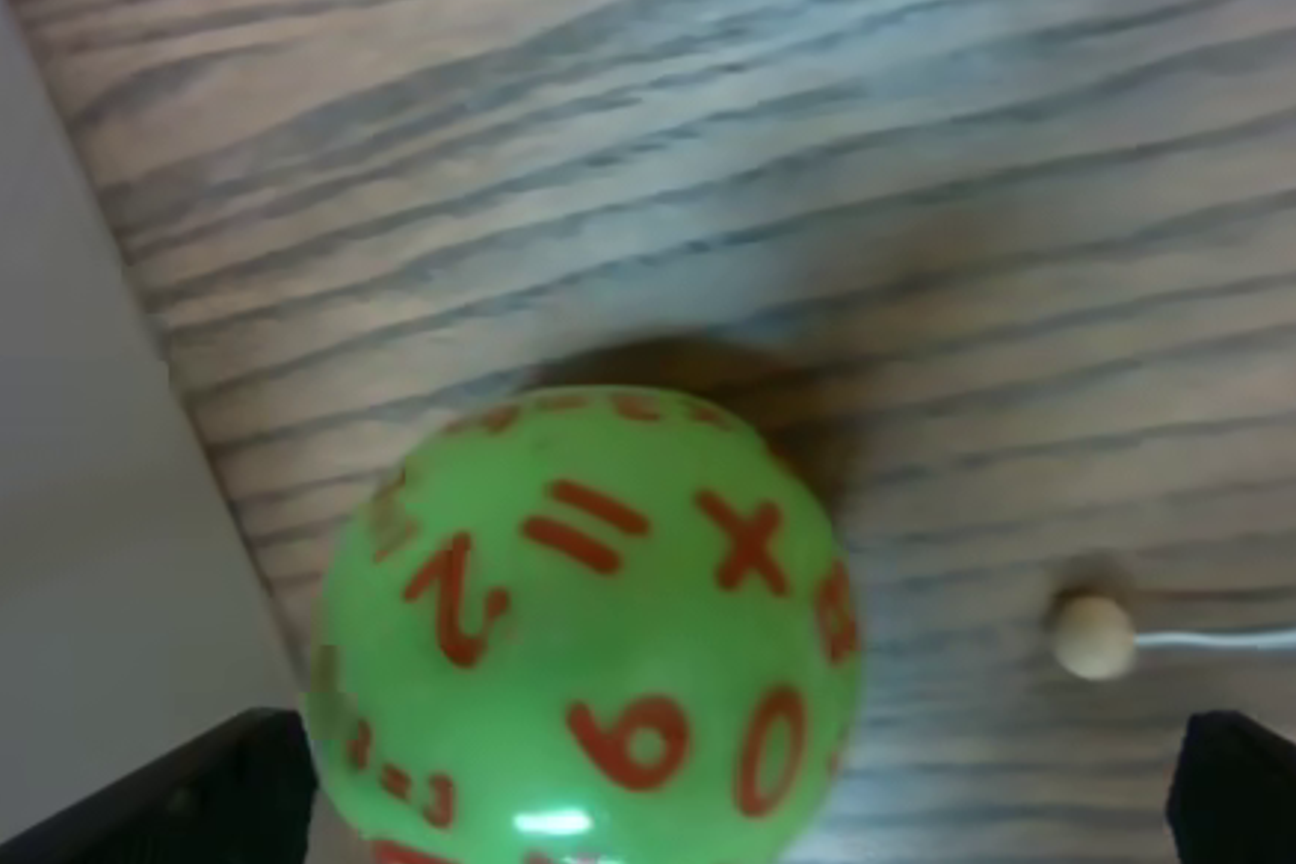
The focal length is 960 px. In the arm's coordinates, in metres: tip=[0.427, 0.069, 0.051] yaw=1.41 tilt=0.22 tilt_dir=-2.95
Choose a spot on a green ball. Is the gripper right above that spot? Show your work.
Green ball: at (584, 664)
Going straight down, the gripper lands at: (726, 768)
Error right in the image ≈ -0.013 m
Error up in the image ≈ 0.013 m
Image right, in the arm's axes = (cos(yaw), sin(yaw)) = (cos(1.41), sin(1.41)) = (0.160, 0.987)
Image up, in the arm's axes = (-sin(yaw), cos(yaw)) = (-0.987, 0.160)
Move = error right · image right + error up · image up = -0.013 · (0.160, 0.987) + 0.013 · (-0.987, 0.160) = (-0.015, -0.011) m
Target = tip + move = (0.427, 0.069) + (-0.015, -0.011) = (0.412, 0.058) m
Length of the move = √((-0.015)² + (-0.011)²) = 0.019 m
Lined up (within 0.02 m)? 0.019 < 0.02, so yes
